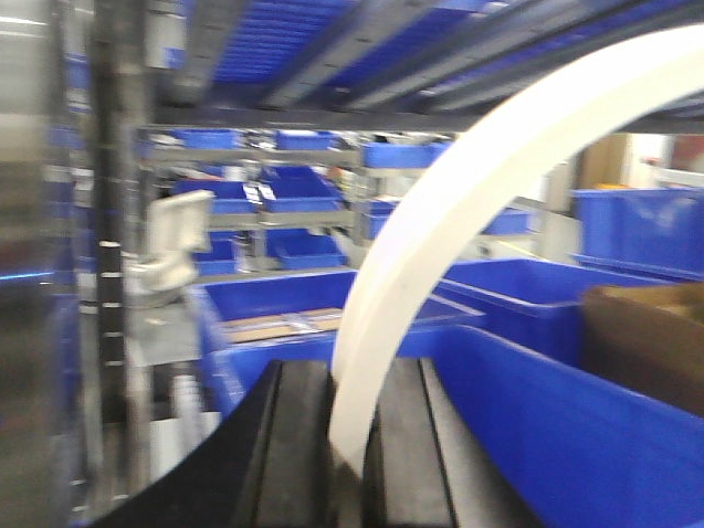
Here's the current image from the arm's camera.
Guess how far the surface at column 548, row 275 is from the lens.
110.9 cm
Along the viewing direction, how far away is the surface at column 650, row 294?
77.2 cm
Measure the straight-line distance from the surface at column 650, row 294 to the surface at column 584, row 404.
33.4 cm
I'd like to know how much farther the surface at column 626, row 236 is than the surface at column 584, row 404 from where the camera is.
61.9 cm
